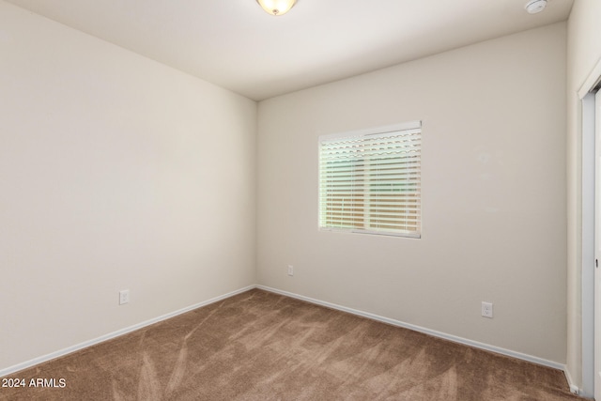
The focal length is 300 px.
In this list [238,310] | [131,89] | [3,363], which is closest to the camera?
[3,363]

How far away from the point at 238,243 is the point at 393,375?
2473 mm

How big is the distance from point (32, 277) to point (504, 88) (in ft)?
13.2

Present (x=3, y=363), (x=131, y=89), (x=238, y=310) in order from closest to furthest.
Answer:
(x=3, y=363) → (x=131, y=89) → (x=238, y=310)

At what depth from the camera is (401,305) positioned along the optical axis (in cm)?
297

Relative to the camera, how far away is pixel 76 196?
8.09ft

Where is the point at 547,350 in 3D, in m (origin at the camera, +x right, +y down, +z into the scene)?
(1.92, 1.17, 2.29)

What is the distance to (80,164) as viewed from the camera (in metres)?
2.49

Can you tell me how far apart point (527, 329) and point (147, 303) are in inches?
134

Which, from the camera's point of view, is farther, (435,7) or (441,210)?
(441,210)

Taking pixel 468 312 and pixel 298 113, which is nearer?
pixel 468 312

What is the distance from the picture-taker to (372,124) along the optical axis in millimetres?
3164

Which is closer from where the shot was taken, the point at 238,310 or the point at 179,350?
the point at 179,350

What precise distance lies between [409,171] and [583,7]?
1.58 meters

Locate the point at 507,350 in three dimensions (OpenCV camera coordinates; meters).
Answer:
(1.71, 1.24, 2.43)

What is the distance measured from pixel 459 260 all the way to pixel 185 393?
7.90 ft

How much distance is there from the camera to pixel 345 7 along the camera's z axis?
2125 mm

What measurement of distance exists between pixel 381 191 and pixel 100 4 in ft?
9.34

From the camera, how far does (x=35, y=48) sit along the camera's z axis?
2.25 metres

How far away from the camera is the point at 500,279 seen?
2.46 metres

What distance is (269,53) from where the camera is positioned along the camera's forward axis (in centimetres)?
283

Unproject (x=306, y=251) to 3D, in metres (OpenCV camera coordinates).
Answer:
(0.08, 0.64, 3.71)

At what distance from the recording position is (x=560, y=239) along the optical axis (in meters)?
2.25
